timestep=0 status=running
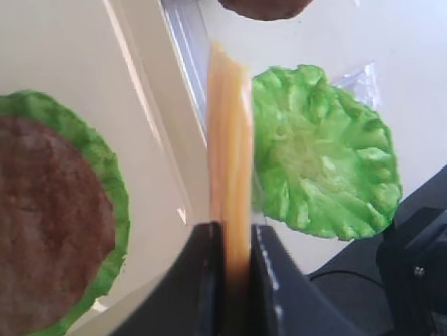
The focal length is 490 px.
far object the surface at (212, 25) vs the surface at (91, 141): The surface at (212, 25)
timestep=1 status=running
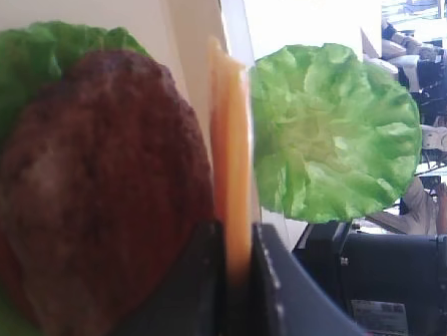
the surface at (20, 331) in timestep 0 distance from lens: 20.5 cm
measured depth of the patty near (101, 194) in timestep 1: 13.2 cm
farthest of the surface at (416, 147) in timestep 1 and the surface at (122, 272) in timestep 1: The surface at (416, 147) in timestep 1
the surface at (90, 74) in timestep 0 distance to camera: 26.0 cm
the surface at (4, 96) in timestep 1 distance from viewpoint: 12.8 cm
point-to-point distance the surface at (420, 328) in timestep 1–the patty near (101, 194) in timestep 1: 42.5 cm
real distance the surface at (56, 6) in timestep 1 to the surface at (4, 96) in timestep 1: 6.2 cm
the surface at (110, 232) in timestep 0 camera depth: 22.7 cm
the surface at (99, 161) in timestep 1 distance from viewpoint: 13.2 cm
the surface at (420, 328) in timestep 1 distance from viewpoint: 46.9 cm
